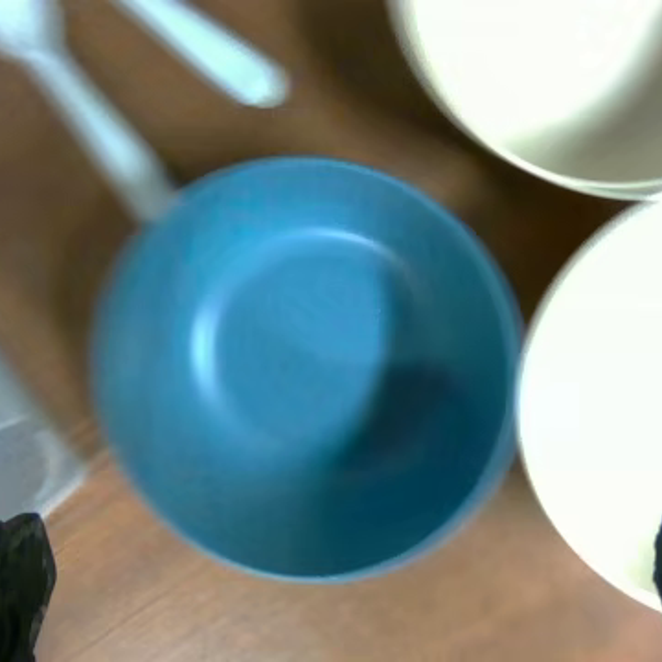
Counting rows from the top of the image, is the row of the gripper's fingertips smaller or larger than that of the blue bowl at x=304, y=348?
larger
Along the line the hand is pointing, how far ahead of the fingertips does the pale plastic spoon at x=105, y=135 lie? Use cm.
23.4 centimetres
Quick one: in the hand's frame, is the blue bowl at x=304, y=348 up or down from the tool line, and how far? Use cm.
6.0 centimetres down
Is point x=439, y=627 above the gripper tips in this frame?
no
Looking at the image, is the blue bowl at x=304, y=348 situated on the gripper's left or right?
left
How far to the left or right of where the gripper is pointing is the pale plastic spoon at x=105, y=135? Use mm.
117 millimetres to the left
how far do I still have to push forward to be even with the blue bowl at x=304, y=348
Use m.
0.193 metres
